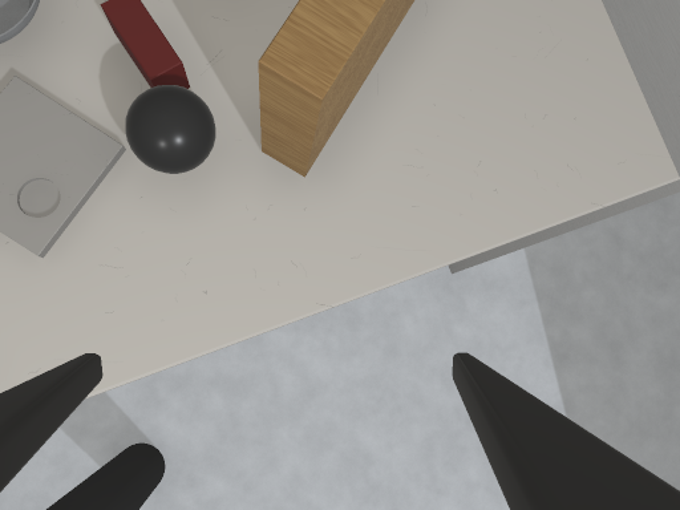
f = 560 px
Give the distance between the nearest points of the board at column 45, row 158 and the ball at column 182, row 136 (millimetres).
~12 mm
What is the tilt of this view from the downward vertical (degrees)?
~11 degrees
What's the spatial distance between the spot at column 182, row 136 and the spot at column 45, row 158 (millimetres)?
~104 mm
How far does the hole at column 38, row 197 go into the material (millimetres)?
~4 mm
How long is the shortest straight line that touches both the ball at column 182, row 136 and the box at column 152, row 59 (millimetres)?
~4 mm
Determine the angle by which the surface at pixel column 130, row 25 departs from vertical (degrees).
~90 degrees
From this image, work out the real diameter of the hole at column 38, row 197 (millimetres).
~27 mm
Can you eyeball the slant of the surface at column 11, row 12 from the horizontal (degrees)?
~0 degrees
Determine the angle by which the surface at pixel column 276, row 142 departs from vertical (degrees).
~0 degrees
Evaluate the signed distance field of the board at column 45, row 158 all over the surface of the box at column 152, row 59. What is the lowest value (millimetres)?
~41 mm
